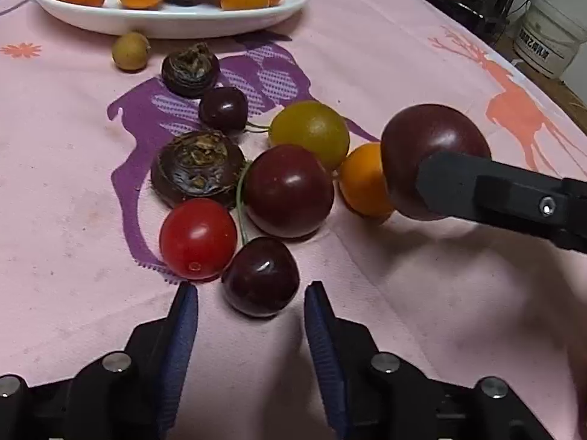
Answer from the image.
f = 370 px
<question>Give me the width of the dark cherry, please. Answer in a sentence.</question>
<answer>The physical width of the dark cherry comes out to 2.7 cm.</answer>
<question>the red cherry tomato vs the green-yellow fruit seen at (x=309, y=131), which is further away
Answer in a sentence.</question>
<answer>Of the red cherry tomato and the green-yellow fruit seen at (x=309, y=131), the one with the larger depth is the green-yellow fruit.</answer>
<question>Compute the depth of the small tan fruit seen at (x=131, y=51) in camera coordinates. Answer in a sentence.</question>
<answer>The photo places the small tan fruit seen at (x=131, y=51) at a depth of 20.6 cm.</answer>
<question>Tell me which of the white oval plate and the orange kumquat is more distant from the lens. Answer in a sentence.</question>
<answer>In terms of distance to the camera, between the white oval plate and the orange kumquat the larger belongs to the white oval plate.</answer>
<question>I'd like to know the width of the dark red plum. Answer in a sentence.</question>
<answer>To grasp the dark red plum, the gripper must open about 3.7 cm.</answer>
